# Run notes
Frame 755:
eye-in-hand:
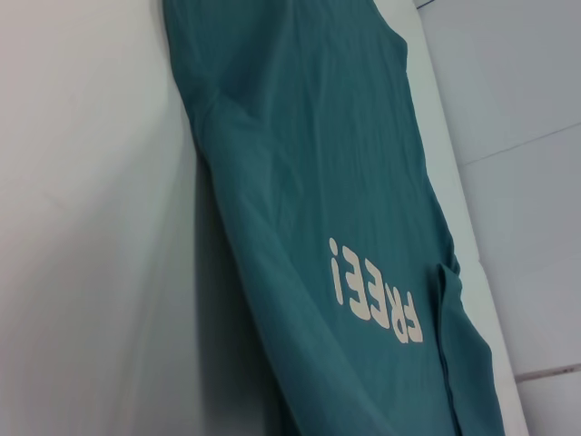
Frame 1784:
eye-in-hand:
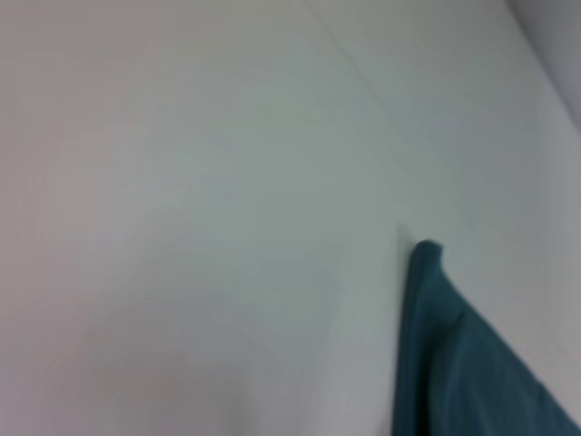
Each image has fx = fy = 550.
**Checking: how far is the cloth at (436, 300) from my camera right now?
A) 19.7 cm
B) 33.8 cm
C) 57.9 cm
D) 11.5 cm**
B

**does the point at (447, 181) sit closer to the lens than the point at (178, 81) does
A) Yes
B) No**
B

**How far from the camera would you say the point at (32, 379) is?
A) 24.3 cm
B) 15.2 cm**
B

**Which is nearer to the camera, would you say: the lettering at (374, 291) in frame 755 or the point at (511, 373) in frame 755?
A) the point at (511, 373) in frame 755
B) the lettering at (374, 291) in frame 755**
B

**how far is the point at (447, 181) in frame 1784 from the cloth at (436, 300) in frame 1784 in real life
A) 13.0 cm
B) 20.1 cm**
A

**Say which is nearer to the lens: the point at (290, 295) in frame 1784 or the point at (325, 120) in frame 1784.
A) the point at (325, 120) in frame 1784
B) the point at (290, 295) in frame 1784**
B

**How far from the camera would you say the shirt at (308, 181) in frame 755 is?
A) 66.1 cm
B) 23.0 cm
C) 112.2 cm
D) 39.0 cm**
D

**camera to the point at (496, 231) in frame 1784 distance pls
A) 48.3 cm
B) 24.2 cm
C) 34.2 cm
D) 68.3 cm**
A

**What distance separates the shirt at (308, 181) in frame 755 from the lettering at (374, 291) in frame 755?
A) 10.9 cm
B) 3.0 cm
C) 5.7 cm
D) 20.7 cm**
A

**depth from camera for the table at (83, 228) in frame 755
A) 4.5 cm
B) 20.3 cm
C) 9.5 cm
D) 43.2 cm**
B

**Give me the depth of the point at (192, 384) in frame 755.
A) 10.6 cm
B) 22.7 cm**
B

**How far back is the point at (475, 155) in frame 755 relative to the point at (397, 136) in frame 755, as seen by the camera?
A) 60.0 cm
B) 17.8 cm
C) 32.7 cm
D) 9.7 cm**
C

